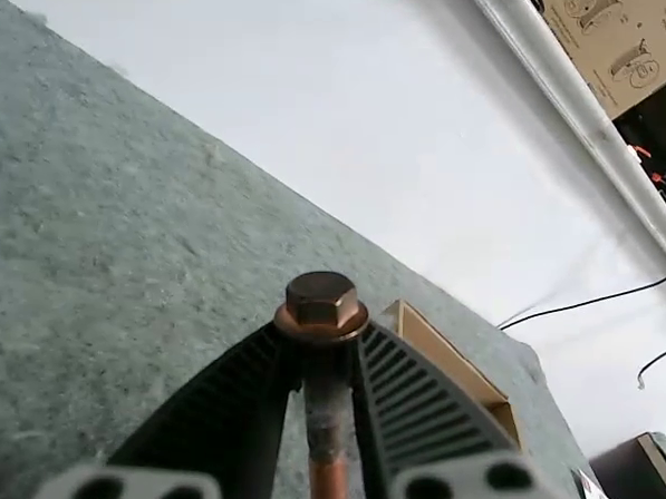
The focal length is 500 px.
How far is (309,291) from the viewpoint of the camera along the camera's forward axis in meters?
0.114

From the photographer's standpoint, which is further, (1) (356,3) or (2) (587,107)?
(2) (587,107)

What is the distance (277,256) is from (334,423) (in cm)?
28.0

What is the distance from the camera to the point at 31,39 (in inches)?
13.40

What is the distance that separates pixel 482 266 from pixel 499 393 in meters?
0.214

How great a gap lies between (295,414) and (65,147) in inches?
8.13

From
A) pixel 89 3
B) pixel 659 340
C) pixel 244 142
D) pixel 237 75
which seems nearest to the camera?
pixel 89 3

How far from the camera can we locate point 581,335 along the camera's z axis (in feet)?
2.540

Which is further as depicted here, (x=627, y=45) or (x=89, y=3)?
(x=627, y=45)

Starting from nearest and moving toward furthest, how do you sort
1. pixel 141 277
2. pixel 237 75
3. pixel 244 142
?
pixel 141 277, pixel 237 75, pixel 244 142

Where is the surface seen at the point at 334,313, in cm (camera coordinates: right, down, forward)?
(0.0, 1.4, 11.1)

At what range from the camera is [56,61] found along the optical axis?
345 millimetres

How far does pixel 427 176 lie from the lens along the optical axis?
520 millimetres

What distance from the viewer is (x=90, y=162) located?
11.99 inches

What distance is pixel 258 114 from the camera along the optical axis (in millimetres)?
441

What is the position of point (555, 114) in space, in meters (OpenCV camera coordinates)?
(0.217, -0.132, 0.496)

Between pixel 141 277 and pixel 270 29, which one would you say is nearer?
pixel 141 277

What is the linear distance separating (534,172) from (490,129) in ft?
0.279

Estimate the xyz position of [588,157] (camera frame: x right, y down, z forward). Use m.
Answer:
(0.273, -0.098, 0.543)

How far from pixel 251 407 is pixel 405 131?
0.421 meters

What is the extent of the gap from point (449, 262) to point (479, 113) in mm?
198

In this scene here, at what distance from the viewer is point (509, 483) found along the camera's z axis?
7.5 centimetres

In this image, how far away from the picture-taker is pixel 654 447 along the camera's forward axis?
1060mm
